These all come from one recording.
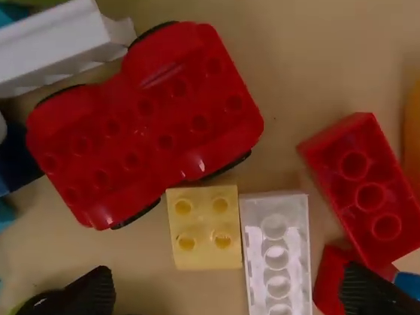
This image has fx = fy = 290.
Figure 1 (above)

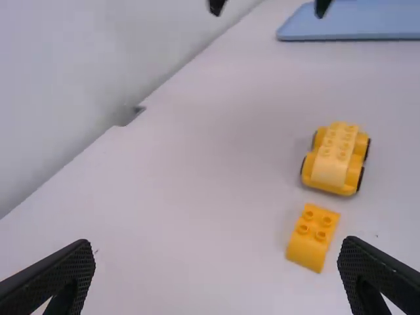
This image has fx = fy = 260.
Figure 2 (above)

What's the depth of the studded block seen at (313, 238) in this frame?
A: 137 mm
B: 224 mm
B
